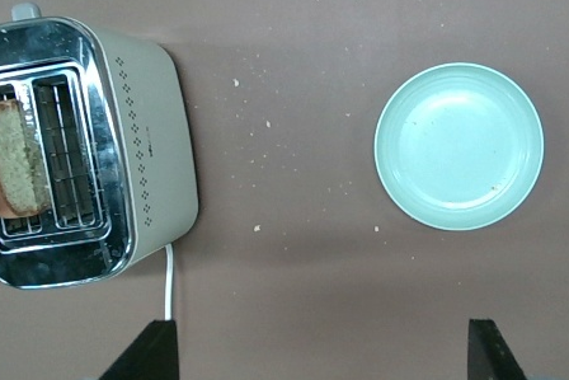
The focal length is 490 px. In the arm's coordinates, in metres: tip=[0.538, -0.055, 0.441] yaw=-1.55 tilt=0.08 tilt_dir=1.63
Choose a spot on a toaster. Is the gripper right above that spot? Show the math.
Toaster: pixel (99, 94)
Where the gripper would land: (375, 163)
Offset right in the picture ≈ -0.239 m
Offset up in the picture ≈ 0.086 m
Picture right, in the arm's axes = (cos(yaw), sin(yaw)) = (cos(-1.55), sin(-1.55)) = (0.021, -1.000)
Picture up, in the arm's axes = (-sin(yaw), cos(yaw)) = (1.000, 0.021)
Move = offset right × picture right + offset up × picture up = -0.239 × (0.021, -1.000) + 0.086 × (1.000, 0.021) = (0.081, 0.241) m
Goal = tip + move = (0.538, -0.055) + (0.081, 0.241) = (0.619, 0.186) m
Length of the move = √(0.081² + 0.241²) = 0.254 m
Lined up (within 0.02 m)? 0.254 ≥ 0.02, so no
